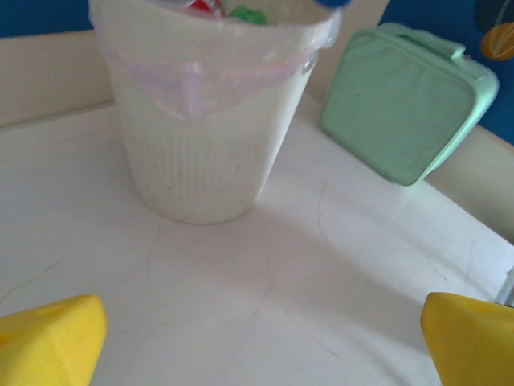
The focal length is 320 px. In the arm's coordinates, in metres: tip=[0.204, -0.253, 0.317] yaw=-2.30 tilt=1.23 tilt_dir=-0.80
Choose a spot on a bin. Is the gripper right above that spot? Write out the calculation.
Bin: at (207, 88)
Where the gripper would land: below the image
Gap right in the image ≈ -0.038 m
Gap up in the image ≈ 0.225 m
Image right, in the arm's axes = (cos(yaw), sin(yaw)) = (cos(-2.30), sin(-2.30)) = (-0.666, -0.746)
Image up, in the arm's axes = (-sin(yaw), cos(yaw)) = (0.746, -0.666)
Move = gap right × image right + gap up × image up = -0.038 × (-0.666, -0.746) + 0.225 × (0.746, -0.666) = (0.193, -0.122) m
New position = tip + move = (0.204, -0.253) + (0.193, -0.122) = (0.397, -0.375) m
Distance to move = √(0.193² + (-0.122)²) = 0.228 m
Lined up (within 0.02 m)? 0.228 ≥ 0.02, so no
